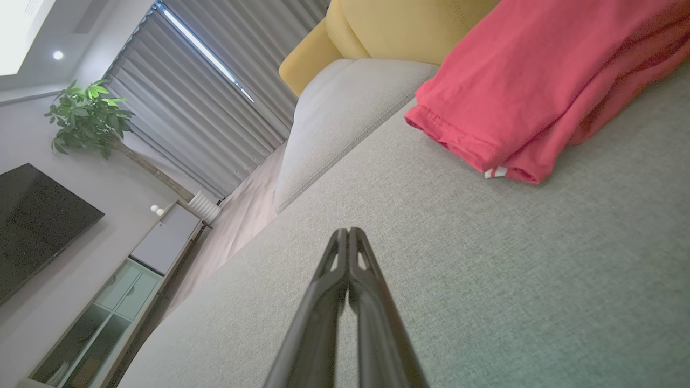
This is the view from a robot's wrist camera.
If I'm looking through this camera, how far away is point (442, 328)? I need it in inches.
6.2in
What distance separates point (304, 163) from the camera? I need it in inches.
27.5in
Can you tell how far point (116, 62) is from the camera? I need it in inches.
120.7in
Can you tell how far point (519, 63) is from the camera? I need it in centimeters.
18.8cm
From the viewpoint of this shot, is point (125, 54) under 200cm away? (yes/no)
No
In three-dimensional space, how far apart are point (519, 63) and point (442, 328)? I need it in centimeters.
19.3cm
